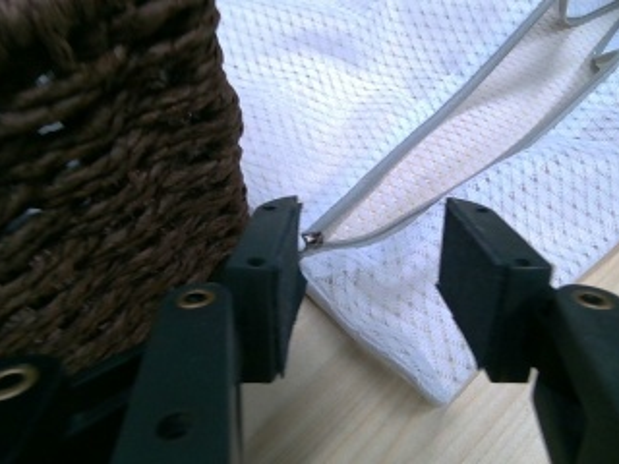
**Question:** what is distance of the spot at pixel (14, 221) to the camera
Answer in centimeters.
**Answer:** Approximately 7.8 cm

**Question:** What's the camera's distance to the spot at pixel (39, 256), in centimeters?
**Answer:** Approximately 8.6 cm

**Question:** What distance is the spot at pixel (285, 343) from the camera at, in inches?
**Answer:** Approximately 3.4 in

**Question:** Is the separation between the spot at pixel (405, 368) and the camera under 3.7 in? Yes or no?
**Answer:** No

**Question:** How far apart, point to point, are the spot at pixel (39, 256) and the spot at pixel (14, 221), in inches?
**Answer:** Approximately 0.4 in

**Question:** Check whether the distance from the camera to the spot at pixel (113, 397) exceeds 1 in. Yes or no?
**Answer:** Yes

